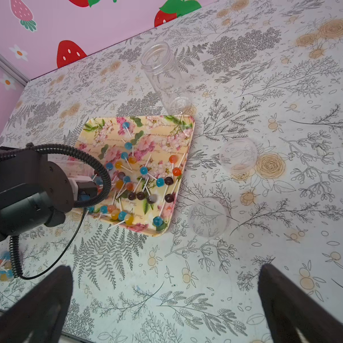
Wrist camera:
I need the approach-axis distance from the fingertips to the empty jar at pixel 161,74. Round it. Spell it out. Twenty-eight centimetres
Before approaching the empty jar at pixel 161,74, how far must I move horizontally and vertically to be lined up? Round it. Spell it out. Left by one centimetre, up by eight centimetres
